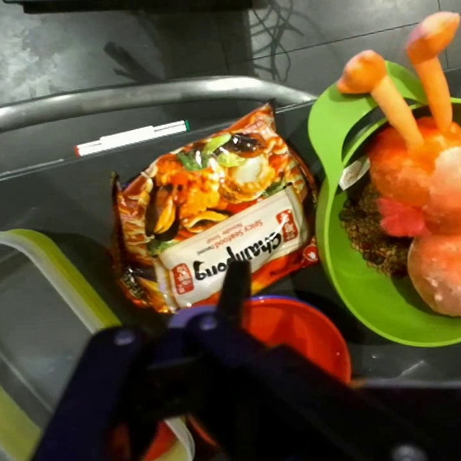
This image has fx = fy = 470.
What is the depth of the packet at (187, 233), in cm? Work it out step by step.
Actual size ≈ 16.6 cm
Endpoints: (116, 269), (309, 174)
Size in pixels = √((309 − 116)² + (269 − 174)²) = 215 px
Depth = focal length × actual size / size in pixels = 470 × 16.6 / 215 = 36.3 cm
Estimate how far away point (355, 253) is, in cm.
41.2
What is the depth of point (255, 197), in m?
0.36
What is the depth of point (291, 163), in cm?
37.0
